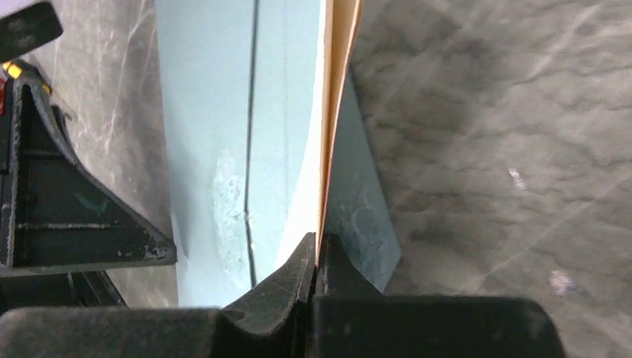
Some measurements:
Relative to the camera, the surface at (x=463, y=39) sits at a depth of 11.3 centimeters.
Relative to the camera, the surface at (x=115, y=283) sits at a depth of 35.6 centimeters.
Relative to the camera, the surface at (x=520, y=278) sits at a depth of 10.9 centimeters.
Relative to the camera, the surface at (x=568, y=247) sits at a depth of 9.9 centimeters.
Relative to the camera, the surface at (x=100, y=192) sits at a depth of 23.1 centimeters.
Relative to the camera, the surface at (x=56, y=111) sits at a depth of 25.2 centimeters.
